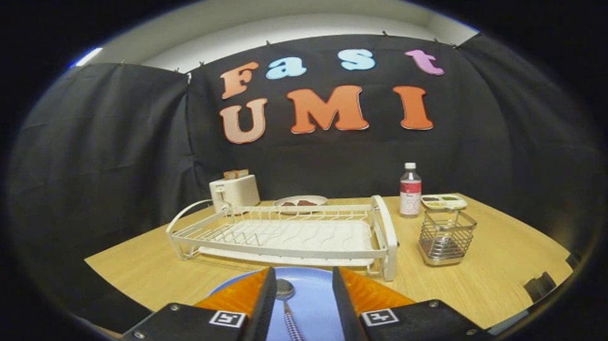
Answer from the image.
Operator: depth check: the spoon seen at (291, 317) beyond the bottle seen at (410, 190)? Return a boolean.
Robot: false
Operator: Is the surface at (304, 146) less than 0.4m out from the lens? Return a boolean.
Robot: false
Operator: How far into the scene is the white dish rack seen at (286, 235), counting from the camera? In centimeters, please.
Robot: 48.9cm
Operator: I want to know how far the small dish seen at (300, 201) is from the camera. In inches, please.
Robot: 31.8in
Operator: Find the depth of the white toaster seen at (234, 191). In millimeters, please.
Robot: 696mm
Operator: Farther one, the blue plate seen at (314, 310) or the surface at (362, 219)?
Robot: the surface at (362, 219)
